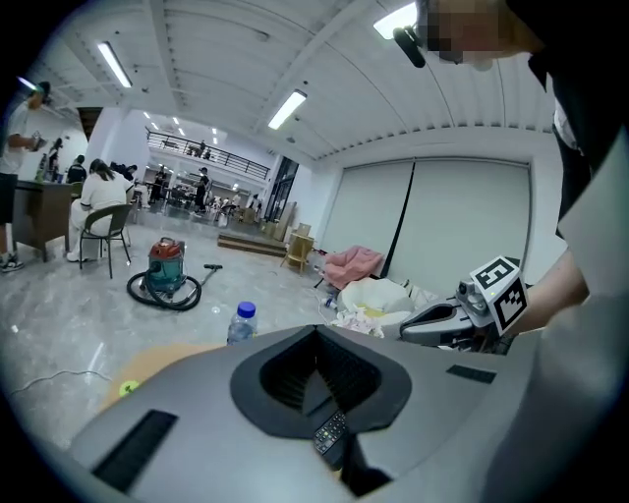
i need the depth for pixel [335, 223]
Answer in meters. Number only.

3.27

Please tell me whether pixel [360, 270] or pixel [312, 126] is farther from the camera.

pixel [312, 126]

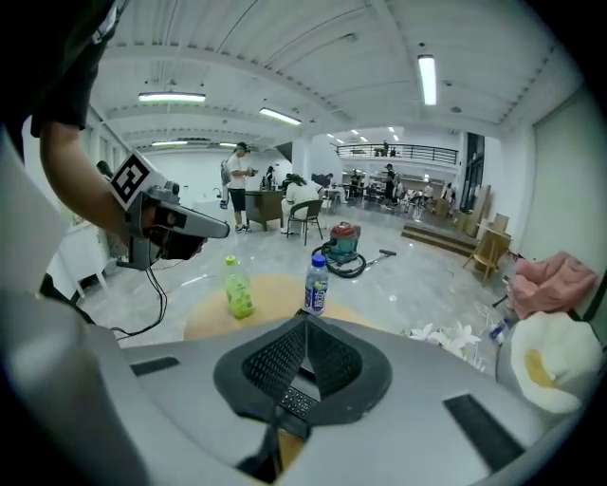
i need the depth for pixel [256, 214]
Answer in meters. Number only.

2.74

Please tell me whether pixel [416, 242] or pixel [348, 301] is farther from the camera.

pixel [416, 242]

